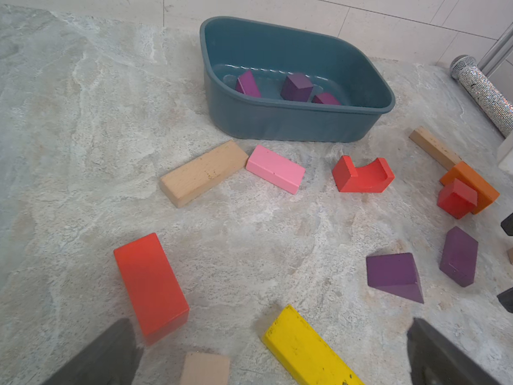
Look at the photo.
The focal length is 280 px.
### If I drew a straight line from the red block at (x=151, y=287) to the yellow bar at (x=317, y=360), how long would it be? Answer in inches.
5.0 in.

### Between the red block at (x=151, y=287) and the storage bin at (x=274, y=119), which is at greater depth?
The storage bin.

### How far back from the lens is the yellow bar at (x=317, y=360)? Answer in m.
0.205 m.

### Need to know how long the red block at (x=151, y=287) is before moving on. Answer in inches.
2.5 in.

